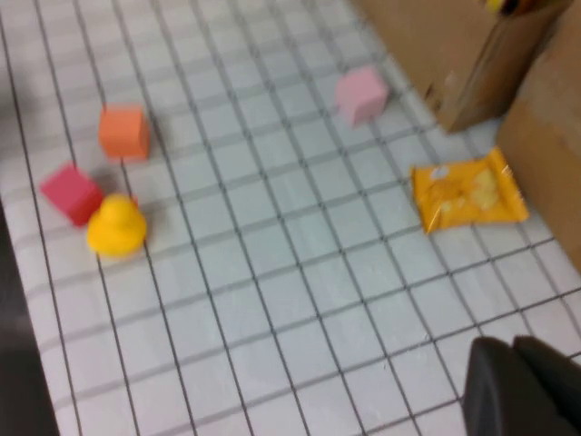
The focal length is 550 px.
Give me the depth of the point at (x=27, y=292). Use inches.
18.1
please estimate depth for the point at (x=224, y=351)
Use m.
0.445
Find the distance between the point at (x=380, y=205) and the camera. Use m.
0.503
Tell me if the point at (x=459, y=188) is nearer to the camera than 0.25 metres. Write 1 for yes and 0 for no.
0
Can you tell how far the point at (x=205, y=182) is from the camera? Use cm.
50.4
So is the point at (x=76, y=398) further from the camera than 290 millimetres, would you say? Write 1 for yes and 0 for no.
1
